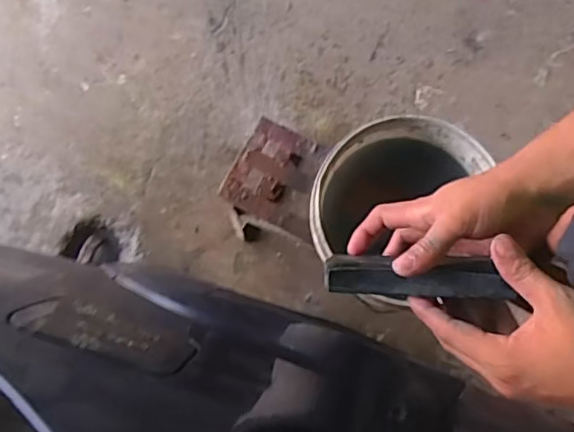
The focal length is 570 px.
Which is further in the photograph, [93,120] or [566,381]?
[93,120]

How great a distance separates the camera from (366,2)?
2009 mm

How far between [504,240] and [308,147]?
86.5 centimetres

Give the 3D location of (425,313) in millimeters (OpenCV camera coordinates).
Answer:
(104, 73, 427)

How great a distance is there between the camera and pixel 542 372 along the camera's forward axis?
0.370 meters

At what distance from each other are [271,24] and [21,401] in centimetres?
171.5

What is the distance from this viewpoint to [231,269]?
6.029ft

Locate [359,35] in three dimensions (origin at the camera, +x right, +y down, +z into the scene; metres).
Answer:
(0.251, -0.624, 1.981)

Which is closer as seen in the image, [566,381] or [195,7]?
[566,381]

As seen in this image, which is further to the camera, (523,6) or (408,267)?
(523,6)

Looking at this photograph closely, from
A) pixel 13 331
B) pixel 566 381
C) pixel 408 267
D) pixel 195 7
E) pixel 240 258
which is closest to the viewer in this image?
pixel 566 381

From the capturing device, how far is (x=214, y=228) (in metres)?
1.906

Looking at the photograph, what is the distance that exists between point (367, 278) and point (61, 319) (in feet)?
1.419

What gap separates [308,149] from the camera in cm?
123.6

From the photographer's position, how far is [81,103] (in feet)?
6.486

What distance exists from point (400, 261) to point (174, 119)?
5.436 feet

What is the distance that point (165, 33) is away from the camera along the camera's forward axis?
203.4 cm

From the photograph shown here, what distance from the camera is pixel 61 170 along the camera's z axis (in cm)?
197.1

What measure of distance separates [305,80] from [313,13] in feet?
0.811

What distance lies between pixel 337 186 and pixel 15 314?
0.527 metres

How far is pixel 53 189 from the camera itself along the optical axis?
1959mm

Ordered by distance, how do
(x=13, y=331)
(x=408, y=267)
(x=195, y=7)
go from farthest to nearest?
(x=195, y=7)
(x=13, y=331)
(x=408, y=267)

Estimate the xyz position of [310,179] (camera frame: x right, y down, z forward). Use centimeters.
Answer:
(5.0, -7.9, 122.2)
